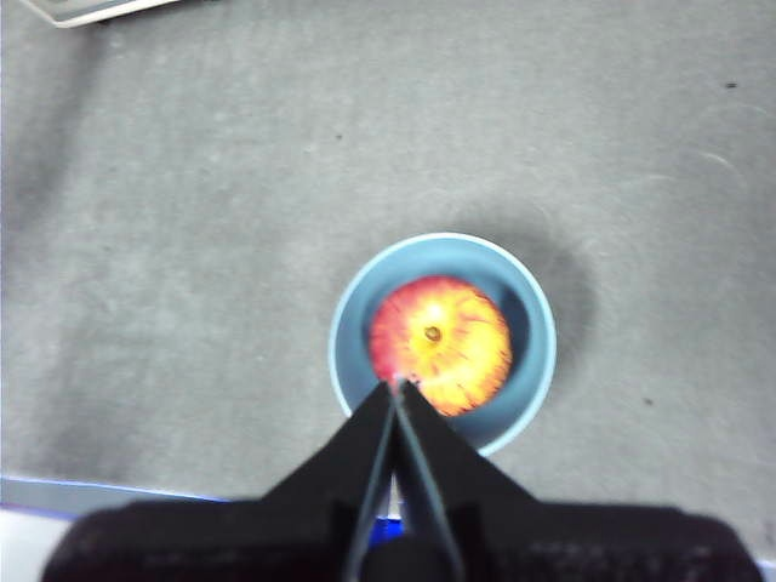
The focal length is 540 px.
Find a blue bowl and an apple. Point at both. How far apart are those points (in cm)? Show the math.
Blue bowl: pixel (473, 260), depth ≈ 30.7 cm
Apple: pixel (438, 332), depth ≈ 27.6 cm
Offset in the image plane ≈ 4.4 cm
Depth offset = 30.7 - 27.6 = 3.1 cm
Total distance = sqrt(offset in the image plane^2 + depth offset^2) = sqrt(4.4^2 + 3.1^2) = 5.4 cm
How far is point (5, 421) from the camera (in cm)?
45.3
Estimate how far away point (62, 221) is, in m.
0.48
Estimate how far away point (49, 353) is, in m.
0.45
